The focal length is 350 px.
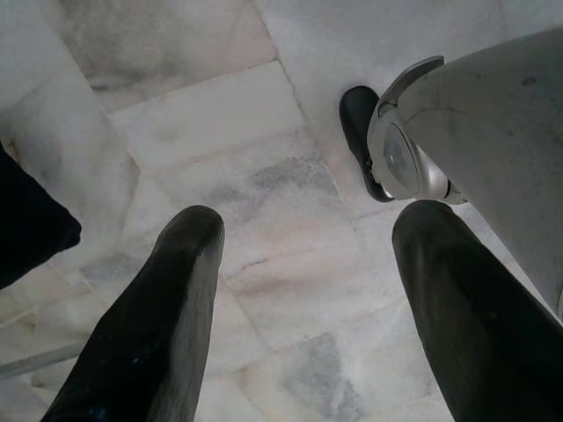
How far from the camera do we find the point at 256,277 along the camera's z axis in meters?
0.671

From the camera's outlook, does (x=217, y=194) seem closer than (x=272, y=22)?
No

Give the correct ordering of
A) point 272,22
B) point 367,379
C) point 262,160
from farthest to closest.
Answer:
point 367,379 → point 262,160 → point 272,22

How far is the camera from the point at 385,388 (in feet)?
2.424

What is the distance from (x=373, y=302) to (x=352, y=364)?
151 millimetres

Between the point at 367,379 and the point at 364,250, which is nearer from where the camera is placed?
the point at 364,250

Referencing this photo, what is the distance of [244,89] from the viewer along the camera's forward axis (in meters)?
0.561

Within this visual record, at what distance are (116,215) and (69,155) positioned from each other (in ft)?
0.433

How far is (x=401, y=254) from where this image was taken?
3.91 inches

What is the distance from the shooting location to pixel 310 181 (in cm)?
60.9

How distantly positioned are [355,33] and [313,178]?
0.761 ft

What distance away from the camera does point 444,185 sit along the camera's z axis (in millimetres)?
255

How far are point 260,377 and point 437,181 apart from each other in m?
0.632

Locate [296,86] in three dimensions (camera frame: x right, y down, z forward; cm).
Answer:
(1.7, -20.3, 55.6)

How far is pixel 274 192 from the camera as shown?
24.19 inches

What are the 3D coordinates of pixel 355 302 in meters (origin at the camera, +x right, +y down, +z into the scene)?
(0.134, 0.168, 0.678)

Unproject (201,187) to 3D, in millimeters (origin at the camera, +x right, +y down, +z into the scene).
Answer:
(-149, -48, 621)

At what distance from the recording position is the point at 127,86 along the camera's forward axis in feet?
1.877

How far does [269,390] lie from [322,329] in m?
0.192

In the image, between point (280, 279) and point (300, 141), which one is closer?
point (300, 141)

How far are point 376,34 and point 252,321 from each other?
0.550 m

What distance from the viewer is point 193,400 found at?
0.082 meters

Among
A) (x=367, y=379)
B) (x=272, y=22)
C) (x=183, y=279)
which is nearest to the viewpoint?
(x=183, y=279)
